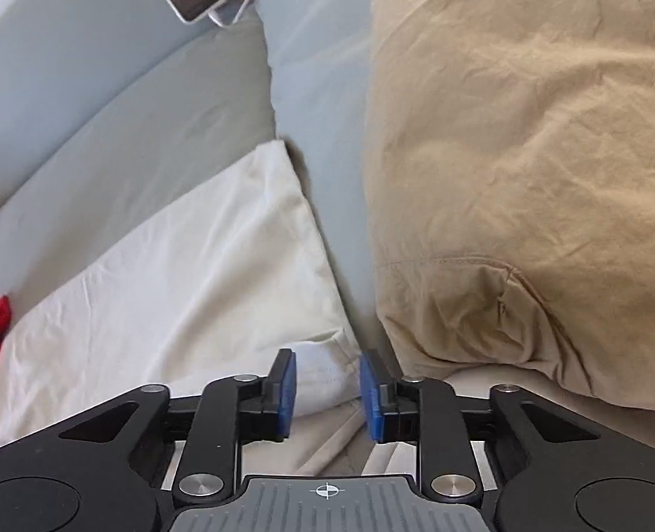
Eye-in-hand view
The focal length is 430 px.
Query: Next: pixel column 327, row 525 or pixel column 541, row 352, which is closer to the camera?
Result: pixel column 327, row 525
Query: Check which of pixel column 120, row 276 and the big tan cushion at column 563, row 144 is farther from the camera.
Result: pixel column 120, row 276
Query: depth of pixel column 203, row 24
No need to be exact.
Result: 493 mm
